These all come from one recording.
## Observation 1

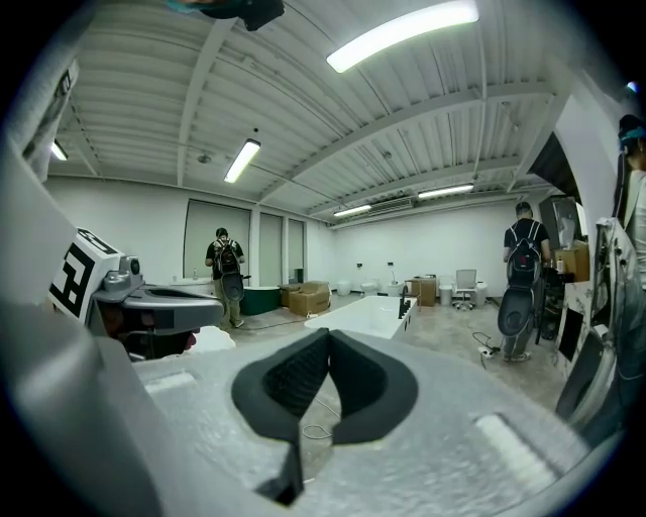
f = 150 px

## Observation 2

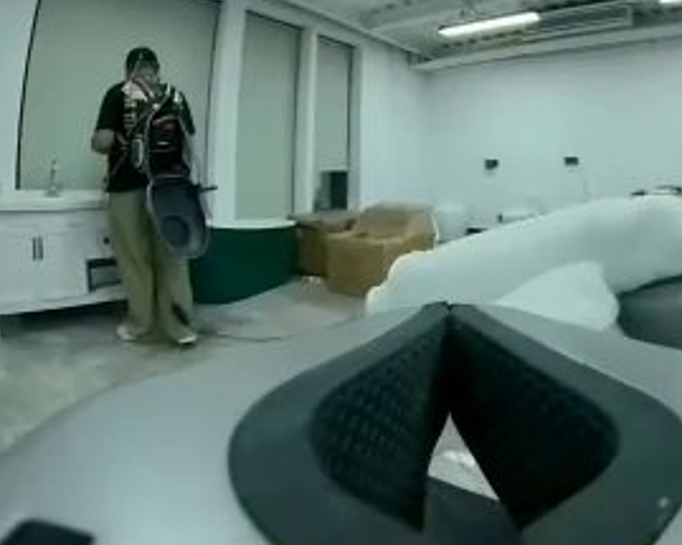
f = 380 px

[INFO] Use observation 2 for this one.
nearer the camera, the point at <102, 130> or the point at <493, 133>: point at <102, 130>
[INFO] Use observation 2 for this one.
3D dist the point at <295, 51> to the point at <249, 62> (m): 0.64
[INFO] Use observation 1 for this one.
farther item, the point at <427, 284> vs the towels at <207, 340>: point at <427, 284>
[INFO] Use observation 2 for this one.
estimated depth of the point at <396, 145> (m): 5.24
